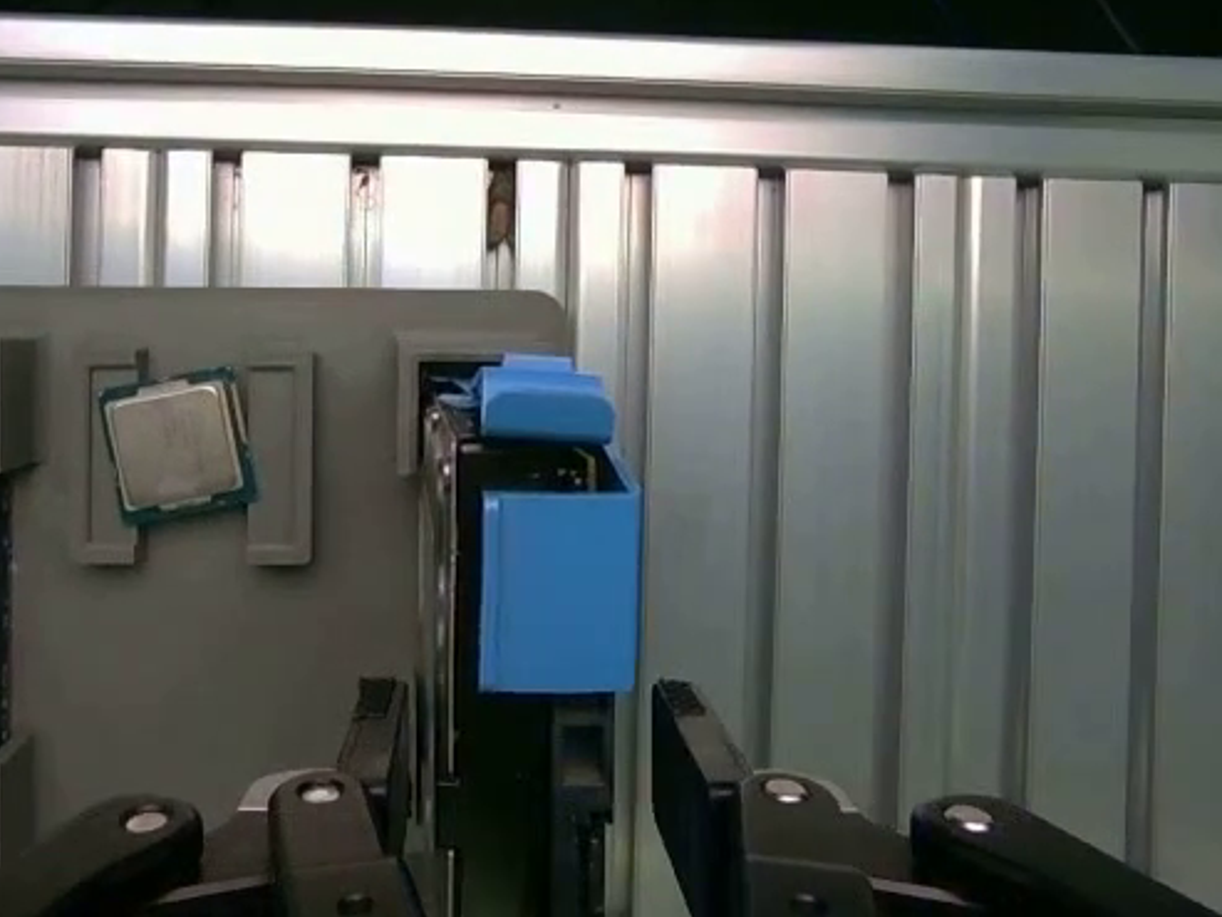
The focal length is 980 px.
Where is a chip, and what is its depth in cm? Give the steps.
Pixel: (172, 447)
Edges: (165, 379), (191, 513)
Apparent size = sqrt((191 - 165)^2 + (513 - 379)^2) = 136 px
Physical size: about 3.7 cm
Depth = focal length * physical size / apparent size = 980 * 3.7 / 136 = 26.7 cm
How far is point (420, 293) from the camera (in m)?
0.281
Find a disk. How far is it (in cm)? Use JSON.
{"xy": [549, 578], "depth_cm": 12.7}
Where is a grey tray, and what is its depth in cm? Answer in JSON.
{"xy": [313, 625], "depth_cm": 27.7}
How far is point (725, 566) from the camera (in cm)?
29.1
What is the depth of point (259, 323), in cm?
27.6
